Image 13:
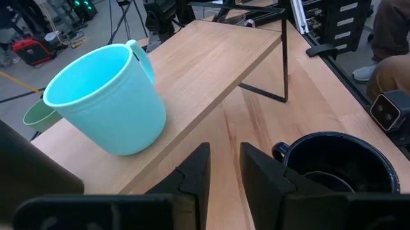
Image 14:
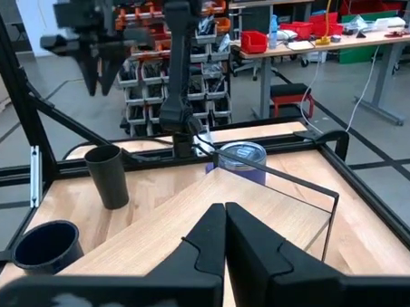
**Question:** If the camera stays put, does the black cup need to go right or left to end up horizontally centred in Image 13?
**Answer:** Left

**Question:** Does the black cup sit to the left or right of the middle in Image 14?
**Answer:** Left

